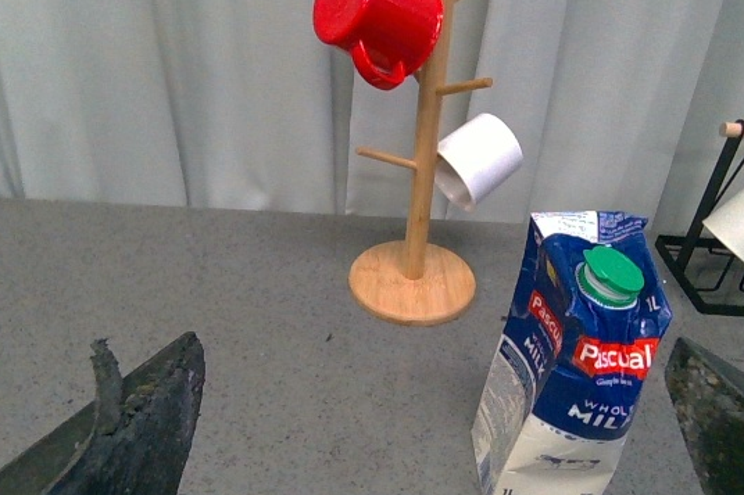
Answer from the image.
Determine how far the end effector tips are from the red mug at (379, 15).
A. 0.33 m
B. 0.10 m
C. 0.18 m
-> A
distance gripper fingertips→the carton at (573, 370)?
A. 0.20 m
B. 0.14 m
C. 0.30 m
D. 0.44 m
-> A
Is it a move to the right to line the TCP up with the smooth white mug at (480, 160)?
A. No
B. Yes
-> B
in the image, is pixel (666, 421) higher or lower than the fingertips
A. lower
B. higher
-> A
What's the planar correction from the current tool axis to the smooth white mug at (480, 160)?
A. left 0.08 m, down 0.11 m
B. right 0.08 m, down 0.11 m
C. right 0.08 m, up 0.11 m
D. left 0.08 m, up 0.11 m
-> B
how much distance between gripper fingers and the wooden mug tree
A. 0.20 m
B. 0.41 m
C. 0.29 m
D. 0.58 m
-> B
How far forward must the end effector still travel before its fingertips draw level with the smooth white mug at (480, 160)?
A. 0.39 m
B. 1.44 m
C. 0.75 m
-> A
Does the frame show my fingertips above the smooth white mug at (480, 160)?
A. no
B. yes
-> A
